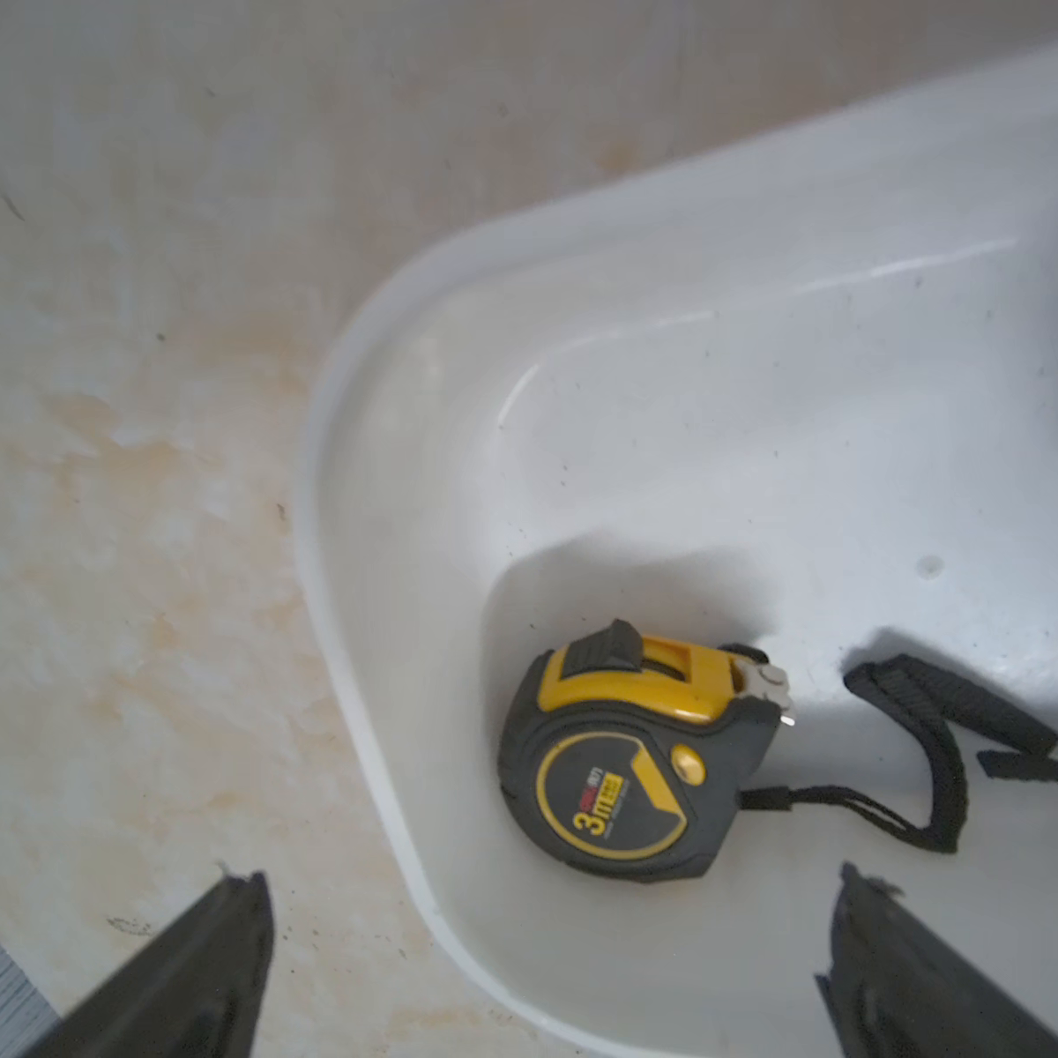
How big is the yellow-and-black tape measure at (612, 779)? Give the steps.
Actual size ≈ 6.1 cm
Endpoints: (569, 863), (684, 643)
Size in pixels = sqrt((684 - 569)^2 + (863 - 643)^2) = 248 px
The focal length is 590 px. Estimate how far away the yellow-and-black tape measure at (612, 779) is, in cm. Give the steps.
Distance = focal length * actual size / size in pixels = 590 * 6.1 / 248 = 14.5 cm
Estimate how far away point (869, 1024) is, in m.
0.08
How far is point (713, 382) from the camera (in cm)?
13.5
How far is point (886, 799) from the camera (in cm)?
16.2
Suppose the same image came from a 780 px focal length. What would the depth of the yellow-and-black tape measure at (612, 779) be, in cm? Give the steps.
Distance = focal length * actual size / size in pixels = 780 * 6.1 / 248 = 19.2 cm
